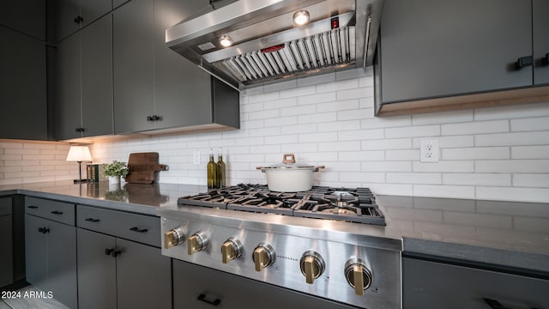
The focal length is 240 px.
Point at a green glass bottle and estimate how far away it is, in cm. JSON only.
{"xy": [212, 172], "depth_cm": 168.3}
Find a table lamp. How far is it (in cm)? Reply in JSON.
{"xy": [79, 158], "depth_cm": 236.6}
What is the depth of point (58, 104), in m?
2.17
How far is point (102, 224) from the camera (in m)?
1.34
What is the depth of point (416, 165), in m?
1.28
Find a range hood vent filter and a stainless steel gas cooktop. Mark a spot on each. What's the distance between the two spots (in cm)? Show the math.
Range hood vent filter: pixel (294, 57), depth ≈ 127.2 cm
Stainless steel gas cooktop: pixel (294, 202), depth ≈ 111.5 cm
Difference across the image ≈ 72.6 cm
Depth difference = 127.2 - 111.5 = 15.7 cm
Distance = √(difference across the image² + depth difference²) = √(72.6² + 15.7²) = 74.3 cm
